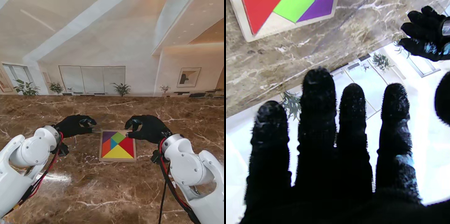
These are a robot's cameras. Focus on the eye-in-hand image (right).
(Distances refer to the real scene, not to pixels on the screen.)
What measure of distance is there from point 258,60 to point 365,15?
0.857 feet

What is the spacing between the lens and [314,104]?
0.081m

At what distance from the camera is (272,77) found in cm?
40.7

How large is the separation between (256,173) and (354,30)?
1.386ft

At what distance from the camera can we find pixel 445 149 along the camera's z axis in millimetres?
587

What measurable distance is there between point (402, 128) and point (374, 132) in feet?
1.483

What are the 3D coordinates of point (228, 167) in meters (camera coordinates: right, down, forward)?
(-0.265, 0.135, 0.417)

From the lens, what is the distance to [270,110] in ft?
0.280

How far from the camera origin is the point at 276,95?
0.495m

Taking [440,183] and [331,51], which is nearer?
[331,51]

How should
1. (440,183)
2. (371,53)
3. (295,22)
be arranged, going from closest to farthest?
1. (295,22)
2. (440,183)
3. (371,53)

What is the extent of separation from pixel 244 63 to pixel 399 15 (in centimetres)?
44.0

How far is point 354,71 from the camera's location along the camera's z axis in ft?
1.988

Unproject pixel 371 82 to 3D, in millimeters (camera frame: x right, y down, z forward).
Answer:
(122, -106, 608)

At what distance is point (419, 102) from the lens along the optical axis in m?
0.638

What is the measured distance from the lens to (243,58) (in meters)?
0.298

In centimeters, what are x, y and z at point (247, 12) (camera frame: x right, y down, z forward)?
(-11.5, -12.5, 21.5)

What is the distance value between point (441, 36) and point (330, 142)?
0.228 meters

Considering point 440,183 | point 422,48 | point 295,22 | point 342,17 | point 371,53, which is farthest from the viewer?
point 371,53

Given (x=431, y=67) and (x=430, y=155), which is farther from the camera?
(x=431, y=67)

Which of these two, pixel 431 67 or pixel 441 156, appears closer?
pixel 441 156

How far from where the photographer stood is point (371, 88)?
0.598m

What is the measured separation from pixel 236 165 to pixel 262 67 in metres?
0.252
